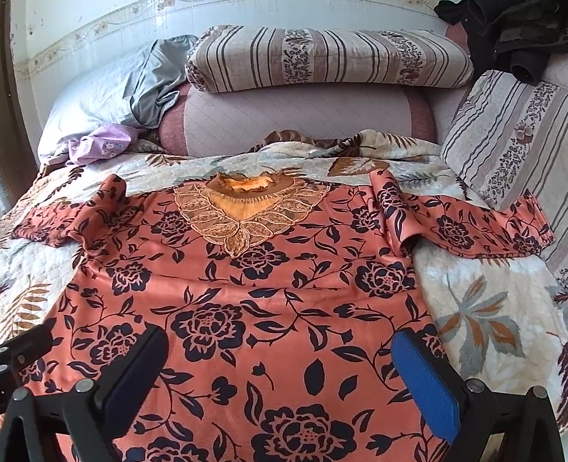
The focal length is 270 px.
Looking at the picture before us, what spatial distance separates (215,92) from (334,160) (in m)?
0.373

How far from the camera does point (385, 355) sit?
0.219 metres

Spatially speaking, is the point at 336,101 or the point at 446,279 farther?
the point at 336,101

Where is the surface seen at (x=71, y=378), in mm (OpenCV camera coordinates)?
(-223, 151, 182)

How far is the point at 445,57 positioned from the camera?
48.4cm

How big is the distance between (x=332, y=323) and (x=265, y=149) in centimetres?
51.6

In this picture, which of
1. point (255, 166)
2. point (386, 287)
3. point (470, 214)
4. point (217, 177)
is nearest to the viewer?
point (386, 287)

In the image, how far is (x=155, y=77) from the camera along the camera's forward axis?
65.4 centimetres

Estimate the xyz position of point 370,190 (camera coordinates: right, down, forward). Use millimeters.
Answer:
(154, -74, 459)

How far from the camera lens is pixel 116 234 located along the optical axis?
0.387 meters

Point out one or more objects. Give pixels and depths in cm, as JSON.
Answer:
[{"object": "floral blouse", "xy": [255, 290], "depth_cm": 27.8}]

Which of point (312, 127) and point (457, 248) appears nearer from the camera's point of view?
point (457, 248)

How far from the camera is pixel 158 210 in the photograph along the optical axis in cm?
44.5

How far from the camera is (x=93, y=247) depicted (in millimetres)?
344

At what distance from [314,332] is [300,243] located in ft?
0.491

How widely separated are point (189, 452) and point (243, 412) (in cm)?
6.0

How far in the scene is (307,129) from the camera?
2.151 ft

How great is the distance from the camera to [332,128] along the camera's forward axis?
65.4 centimetres
